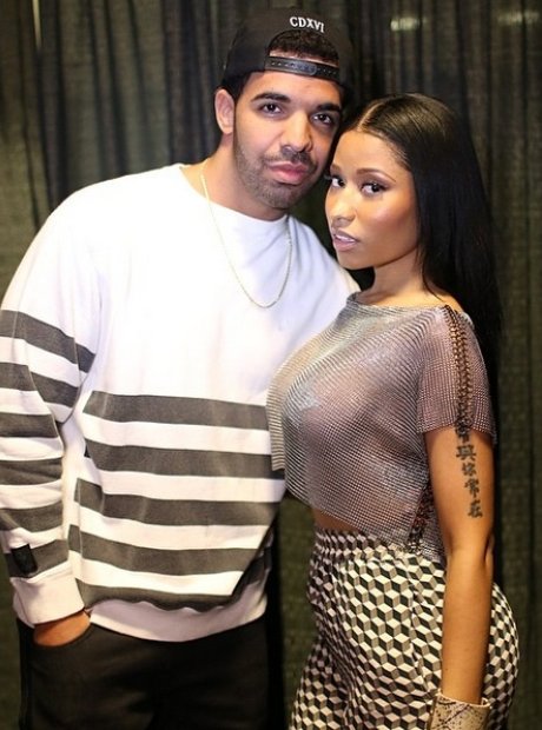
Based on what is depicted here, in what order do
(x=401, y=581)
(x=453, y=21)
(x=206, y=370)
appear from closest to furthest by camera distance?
(x=401, y=581) → (x=206, y=370) → (x=453, y=21)

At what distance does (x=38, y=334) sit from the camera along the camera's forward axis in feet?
4.47

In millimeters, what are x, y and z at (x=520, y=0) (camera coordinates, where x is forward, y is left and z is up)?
(1771, -532, 778)

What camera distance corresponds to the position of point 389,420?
1200mm

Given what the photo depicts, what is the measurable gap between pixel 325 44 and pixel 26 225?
2.49 ft

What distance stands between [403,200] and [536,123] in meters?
0.74

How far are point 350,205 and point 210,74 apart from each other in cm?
68

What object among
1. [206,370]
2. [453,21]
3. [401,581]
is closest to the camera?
[401,581]

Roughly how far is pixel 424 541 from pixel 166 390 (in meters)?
0.49

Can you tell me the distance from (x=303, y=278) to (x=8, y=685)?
1144mm

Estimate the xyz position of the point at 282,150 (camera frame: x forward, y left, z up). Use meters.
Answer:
(1.42, -0.02, 0.37)

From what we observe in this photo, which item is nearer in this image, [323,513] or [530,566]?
[323,513]

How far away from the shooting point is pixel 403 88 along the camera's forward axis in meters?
1.77

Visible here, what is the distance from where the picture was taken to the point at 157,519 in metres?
1.41

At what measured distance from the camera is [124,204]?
1444mm

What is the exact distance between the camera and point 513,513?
1.86 m

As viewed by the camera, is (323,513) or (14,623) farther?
(14,623)

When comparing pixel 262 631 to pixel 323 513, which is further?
pixel 262 631

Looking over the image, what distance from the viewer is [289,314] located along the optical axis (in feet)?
5.00

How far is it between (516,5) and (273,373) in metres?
0.98

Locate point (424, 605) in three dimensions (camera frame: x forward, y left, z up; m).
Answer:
(1.19, -0.22, -0.35)

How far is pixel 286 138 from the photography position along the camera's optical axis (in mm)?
1407

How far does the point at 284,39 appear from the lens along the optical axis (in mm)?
1416
